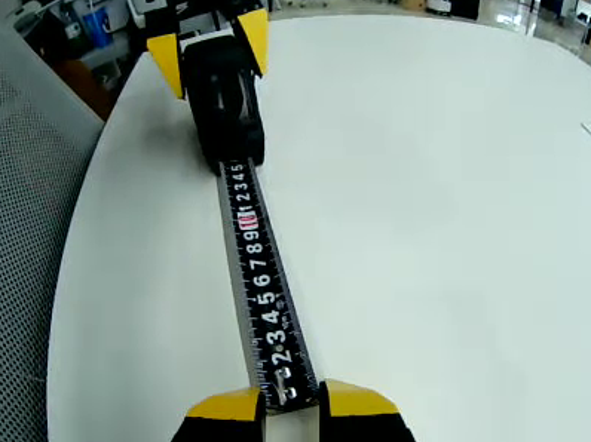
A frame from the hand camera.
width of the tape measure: 2.6 cm
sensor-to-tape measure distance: 13.4 cm
